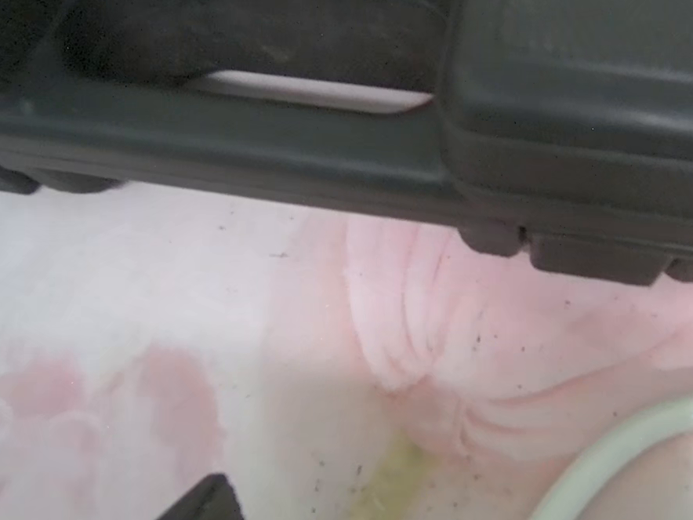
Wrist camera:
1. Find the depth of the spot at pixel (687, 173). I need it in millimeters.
67 mm
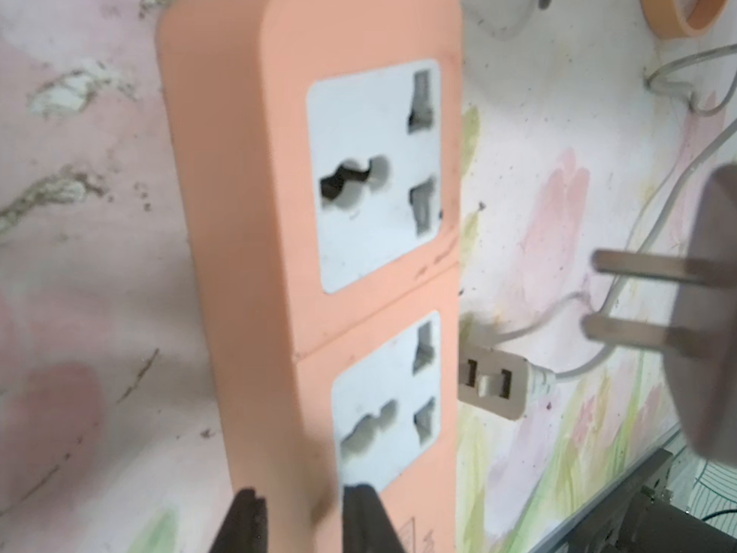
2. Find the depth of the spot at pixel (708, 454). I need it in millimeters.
89 mm
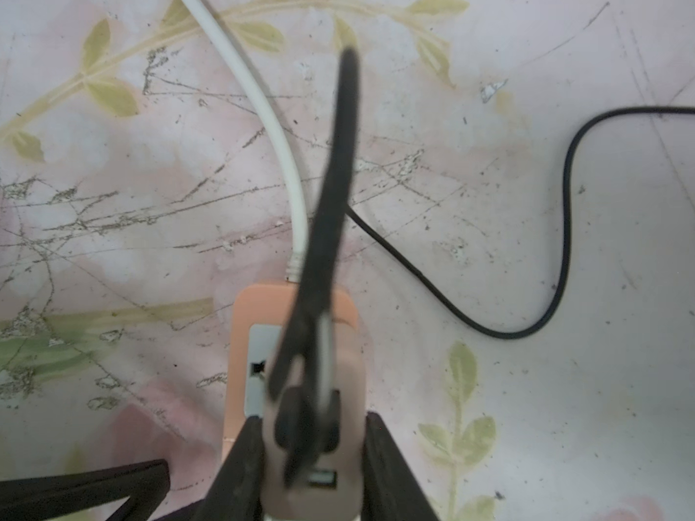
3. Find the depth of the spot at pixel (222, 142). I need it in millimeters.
153 mm
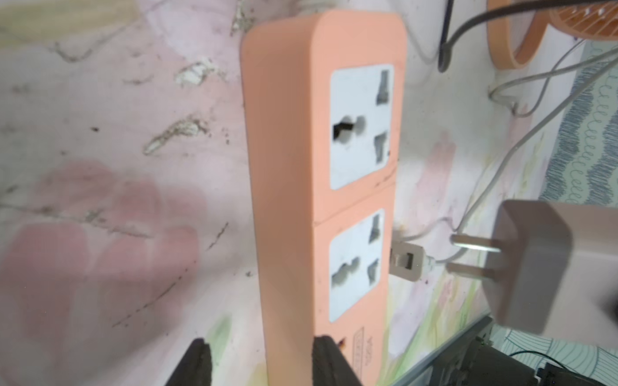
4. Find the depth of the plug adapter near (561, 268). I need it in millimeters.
108 mm
